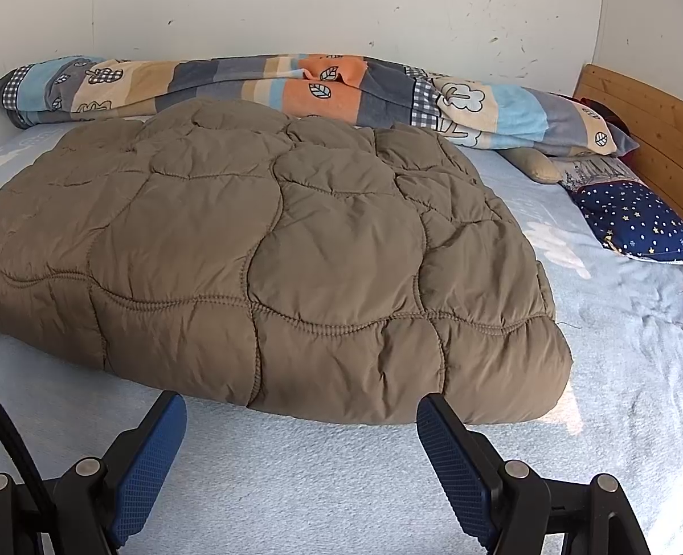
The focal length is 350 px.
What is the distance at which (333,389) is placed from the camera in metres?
0.173

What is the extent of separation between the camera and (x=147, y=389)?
197 mm

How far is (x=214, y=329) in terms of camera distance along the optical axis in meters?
0.166

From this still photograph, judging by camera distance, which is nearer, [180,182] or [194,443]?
[194,443]

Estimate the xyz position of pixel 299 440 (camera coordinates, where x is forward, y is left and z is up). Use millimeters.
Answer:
(192, 23, -97)

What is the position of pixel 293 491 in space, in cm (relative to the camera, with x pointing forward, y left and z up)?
(16.8, 2.4, -11.9)

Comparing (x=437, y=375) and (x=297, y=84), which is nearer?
(x=437, y=375)

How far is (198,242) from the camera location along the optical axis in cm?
17.8

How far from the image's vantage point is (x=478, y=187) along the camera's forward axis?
0.317 metres

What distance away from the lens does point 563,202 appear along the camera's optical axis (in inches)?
25.29

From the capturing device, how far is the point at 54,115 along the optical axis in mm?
647

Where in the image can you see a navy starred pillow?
(644,222)

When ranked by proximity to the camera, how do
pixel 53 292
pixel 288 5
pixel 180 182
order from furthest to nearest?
pixel 288 5 > pixel 180 182 > pixel 53 292

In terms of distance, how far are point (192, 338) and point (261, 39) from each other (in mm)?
1224

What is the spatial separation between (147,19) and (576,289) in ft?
4.917

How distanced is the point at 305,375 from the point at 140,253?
0.111 m

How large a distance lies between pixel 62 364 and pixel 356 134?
1.100 ft

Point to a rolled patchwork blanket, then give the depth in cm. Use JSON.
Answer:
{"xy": [297, 85], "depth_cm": 70.5}

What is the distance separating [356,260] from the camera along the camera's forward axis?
189 millimetres
